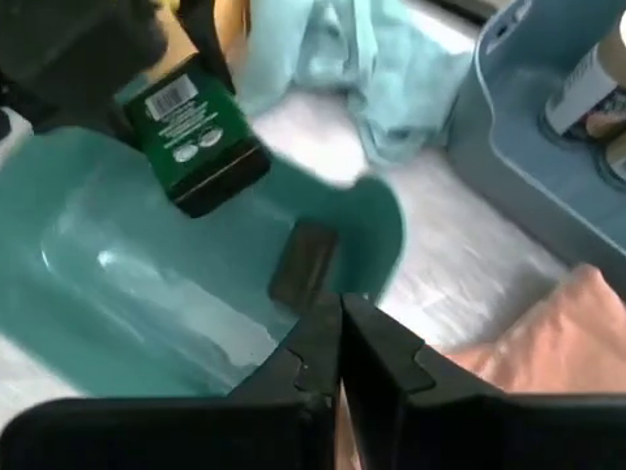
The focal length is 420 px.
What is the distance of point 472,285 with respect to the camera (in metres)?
0.36

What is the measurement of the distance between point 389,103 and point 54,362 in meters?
0.33

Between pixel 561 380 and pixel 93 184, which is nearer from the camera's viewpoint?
pixel 561 380

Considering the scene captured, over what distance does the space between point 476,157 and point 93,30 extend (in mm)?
281

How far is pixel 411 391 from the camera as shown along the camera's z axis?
6.0cm

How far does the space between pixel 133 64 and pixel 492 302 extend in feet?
1.04

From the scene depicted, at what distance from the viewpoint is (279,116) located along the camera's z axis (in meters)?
0.40

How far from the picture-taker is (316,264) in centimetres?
28.2

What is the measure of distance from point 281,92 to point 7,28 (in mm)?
267

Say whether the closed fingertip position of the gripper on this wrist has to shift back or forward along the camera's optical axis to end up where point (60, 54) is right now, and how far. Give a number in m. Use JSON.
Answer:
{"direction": "forward", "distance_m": 0.025}

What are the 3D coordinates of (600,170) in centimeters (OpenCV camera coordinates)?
(25.6, -5.8, 38.0)

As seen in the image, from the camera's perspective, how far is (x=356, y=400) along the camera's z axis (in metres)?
0.09

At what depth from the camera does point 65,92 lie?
5.81 inches

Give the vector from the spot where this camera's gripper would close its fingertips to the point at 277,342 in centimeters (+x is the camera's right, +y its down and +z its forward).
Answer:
(-3.6, 6.6, 22.1)

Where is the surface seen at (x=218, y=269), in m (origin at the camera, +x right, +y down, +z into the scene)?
(-0.078, 0.028, 0.346)

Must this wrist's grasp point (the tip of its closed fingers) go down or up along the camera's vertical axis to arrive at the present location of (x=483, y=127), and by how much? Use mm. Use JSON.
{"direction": "up", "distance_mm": 94}

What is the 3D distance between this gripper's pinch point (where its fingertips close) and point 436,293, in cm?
26.3

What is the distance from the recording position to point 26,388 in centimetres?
31.7

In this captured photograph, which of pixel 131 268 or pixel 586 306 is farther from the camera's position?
pixel 131 268

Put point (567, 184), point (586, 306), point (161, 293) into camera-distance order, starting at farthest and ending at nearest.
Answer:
1. point (567, 184)
2. point (161, 293)
3. point (586, 306)

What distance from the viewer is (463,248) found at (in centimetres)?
36.5

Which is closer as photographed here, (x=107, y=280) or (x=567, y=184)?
(x=107, y=280)

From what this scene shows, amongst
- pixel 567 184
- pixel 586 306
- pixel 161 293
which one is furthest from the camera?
pixel 567 184

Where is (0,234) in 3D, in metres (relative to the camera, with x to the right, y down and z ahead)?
(-0.231, 0.000, 0.304)

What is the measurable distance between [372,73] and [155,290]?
26.4 centimetres

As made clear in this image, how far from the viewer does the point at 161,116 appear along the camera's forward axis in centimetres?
24.3

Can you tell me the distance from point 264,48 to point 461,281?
0.858ft
